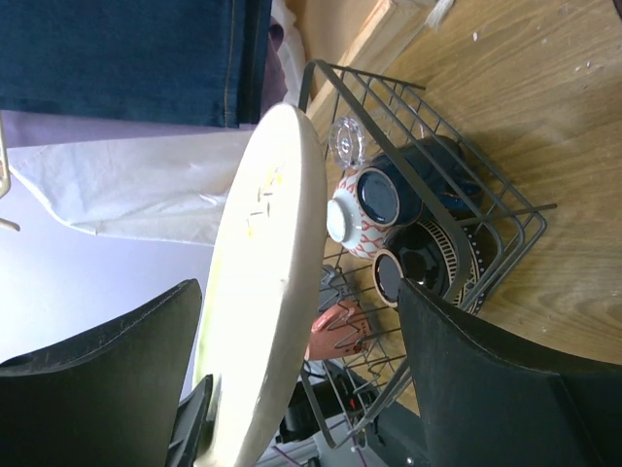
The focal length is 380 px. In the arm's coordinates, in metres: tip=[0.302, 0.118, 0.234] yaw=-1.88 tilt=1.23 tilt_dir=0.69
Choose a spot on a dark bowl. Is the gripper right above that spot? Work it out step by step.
Dark bowl: pixel (442, 255)
Going straight down, the gripper lands at: (309, 283)
Gap right in the image ≈ -0.097 m (measured parallel to the ground, though from here the point appears right of the landing spot)
Gap up in the image ≈ -0.050 m (measured parallel to the ground, though from here the point appears above the landing spot)
Image right, in the arm's axes = (cos(yaw), sin(yaw)) = (cos(-1.88), sin(-1.88)) = (-0.304, -0.953)
Image up, in the arm's axes = (-sin(yaw), cos(yaw)) = (0.953, -0.304)
Move = gap right × image right + gap up × image up = -0.097 × (-0.304, -0.953) + (-0.050) × (0.953, -0.304) = (-0.018, 0.108) m
Target = tip + move = (0.302, 0.118) + (-0.018, 0.108) = (0.284, 0.226) m
Distance to move = √((-0.018)² + 0.108²) = 0.109 m
Lined up (within 0.02 m)? 0.109 ≥ 0.02, so no
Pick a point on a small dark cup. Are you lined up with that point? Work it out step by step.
Small dark cup: pixel (392, 276)
Going straight down, the gripper lands at: (309, 283)
Gap right in the image ≈ -0.130 m (measured parallel to the ground, though from here the point appears right of the landing spot)
Gap up in the image ≈ -0.078 m
Image right, in the arm's axes = (cos(yaw), sin(yaw)) = (cos(-1.88), sin(-1.88)) = (-0.304, -0.953)
Image up, in the arm's axes = (-sin(yaw), cos(yaw)) = (0.953, -0.304)
Move = gap right × image right + gap up × image up = -0.130 × (-0.304, -0.953) + (-0.078) × (0.953, -0.304) = (-0.035, 0.148) m
Target = tip + move = (0.302, 0.118) + (-0.035, 0.148) = (0.267, 0.266) m
Distance to move = √((-0.035)² + 0.148²) = 0.152 m
Lined up (within 0.02 m)? 0.152 ≥ 0.02, so no
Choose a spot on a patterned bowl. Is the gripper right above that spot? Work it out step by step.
Patterned bowl: pixel (352, 216)
Going straight down, the gripper lands at: (309, 283)
Gap right in the image ≈ -0.222 m (measured parallel to the ground, though from here the point appears right of the landing spot)
Gap up in the image ≈ -0.049 m (measured parallel to the ground, though from here the point appears above the landing spot)
Image right, in the arm's axes = (cos(yaw), sin(yaw)) = (cos(-1.88), sin(-1.88)) = (-0.304, -0.953)
Image up, in the arm's axes = (-sin(yaw), cos(yaw)) = (0.953, -0.304)
Move = gap right × image right + gap up × image up = -0.222 × (-0.304, -0.953) + (-0.049) × (0.953, -0.304) = (0.021, 0.226) m
Target = tip + move = (0.302, 0.118) + (0.021, 0.226) = (0.323, 0.344) m
Distance to move = √(0.021² + 0.226²) = 0.227 m
Lined up (within 0.02 m)? 0.227 ≥ 0.02, so no
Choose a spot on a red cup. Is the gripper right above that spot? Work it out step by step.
Red cup: pixel (333, 333)
Going straight down, the gripper lands at: (309, 283)
Gap right in the image ≈ -0.268 m (measured parallel to the ground, though from here the point appears right of the landing spot)
Gap up in the image ≈ -0.223 m
Image right, in the arm's axes = (cos(yaw), sin(yaw)) = (cos(-1.88), sin(-1.88)) = (-0.304, -0.953)
Image up, in the arm's axes = (-sin(yaw), cos(yaw)) = (0.953, -0.304)
Move = gap right × image right + gap up × image up = -0.268 × (-0.304, -0.953) + (-0.223) × (0.953, -0.304) = (-0.131, 0.323) m
Target = tip + move = (0.302, 0.118) + (-0.131, 0.323) = (0.171, 0.441) m
Distance to move = √((-0.131)² + 0.323²) = 0.349 m
Lined up (within 0.02 m)? 0.349 ≥ 0.02, so no
